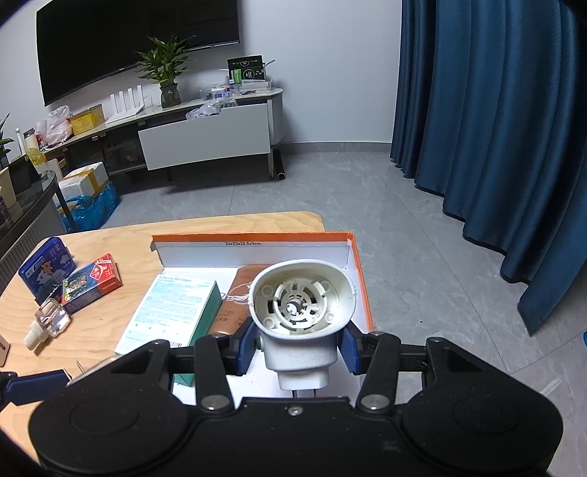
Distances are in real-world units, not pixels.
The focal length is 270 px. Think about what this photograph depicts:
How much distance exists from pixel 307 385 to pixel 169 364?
0.07 m

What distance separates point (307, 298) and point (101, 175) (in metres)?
1.44

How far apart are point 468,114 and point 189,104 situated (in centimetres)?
123.2

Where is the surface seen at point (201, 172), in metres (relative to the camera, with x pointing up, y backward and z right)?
(0.493, -1.431, -0.540)

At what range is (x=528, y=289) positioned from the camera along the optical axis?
2.017 feet

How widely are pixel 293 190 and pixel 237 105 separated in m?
0.48

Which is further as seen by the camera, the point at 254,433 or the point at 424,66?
the point at 424,66

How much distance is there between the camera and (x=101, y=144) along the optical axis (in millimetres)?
1060

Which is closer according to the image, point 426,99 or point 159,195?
point 426,99

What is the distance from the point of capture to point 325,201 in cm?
116.2

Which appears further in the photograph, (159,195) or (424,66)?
(159,195)

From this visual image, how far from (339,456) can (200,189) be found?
1.40 metres

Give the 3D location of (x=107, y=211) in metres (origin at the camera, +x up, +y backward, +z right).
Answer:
(0.243, -1.126, -0.961)

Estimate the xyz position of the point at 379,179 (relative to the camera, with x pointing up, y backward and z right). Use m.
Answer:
(0.413, -1.333, 0.430)

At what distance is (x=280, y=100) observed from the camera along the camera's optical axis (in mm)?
1175

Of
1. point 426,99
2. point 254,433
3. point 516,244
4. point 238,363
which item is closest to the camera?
point 254,433

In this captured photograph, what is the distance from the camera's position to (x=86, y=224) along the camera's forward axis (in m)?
1.00

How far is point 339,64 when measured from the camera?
121.3 cm

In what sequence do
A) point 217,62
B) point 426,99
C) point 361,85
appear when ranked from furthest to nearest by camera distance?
point 361,85, point 217,62, point 426,99

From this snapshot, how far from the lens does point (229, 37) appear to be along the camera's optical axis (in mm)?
1034

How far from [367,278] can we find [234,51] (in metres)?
1.35

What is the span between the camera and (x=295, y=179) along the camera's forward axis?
1.33 metres

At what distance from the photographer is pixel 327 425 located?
0.161 ft
